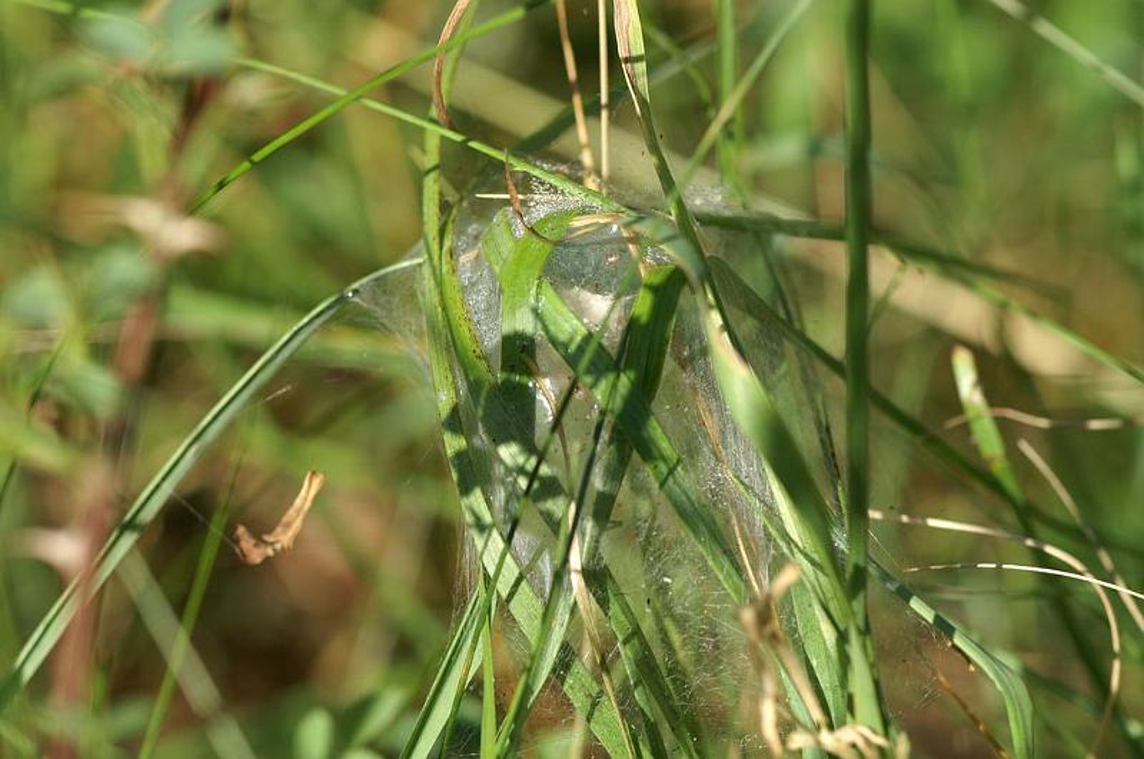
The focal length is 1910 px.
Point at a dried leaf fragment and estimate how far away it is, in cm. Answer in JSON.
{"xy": [283, 526], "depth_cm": 24.2}
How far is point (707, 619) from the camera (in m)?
0.230
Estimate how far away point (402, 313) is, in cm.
26.0
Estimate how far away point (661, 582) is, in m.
0.228
